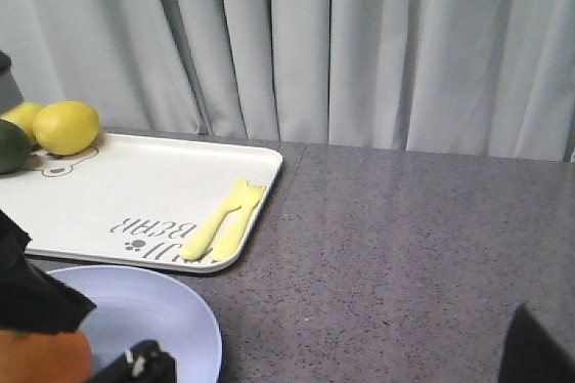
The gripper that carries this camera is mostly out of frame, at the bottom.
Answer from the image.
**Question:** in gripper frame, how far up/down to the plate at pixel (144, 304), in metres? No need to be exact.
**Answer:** 0.13 down

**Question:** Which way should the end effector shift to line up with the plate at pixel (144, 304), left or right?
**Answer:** left

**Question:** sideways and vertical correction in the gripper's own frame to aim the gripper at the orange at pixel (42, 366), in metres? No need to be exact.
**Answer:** 0.18 to the left; 0.11 down

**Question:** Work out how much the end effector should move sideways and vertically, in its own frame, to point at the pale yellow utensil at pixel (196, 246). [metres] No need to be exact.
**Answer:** 0.13 to the left; 0.12 down

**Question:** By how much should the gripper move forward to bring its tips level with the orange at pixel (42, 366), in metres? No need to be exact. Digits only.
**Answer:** 0.16

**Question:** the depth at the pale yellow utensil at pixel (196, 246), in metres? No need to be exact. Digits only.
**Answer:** 0.50

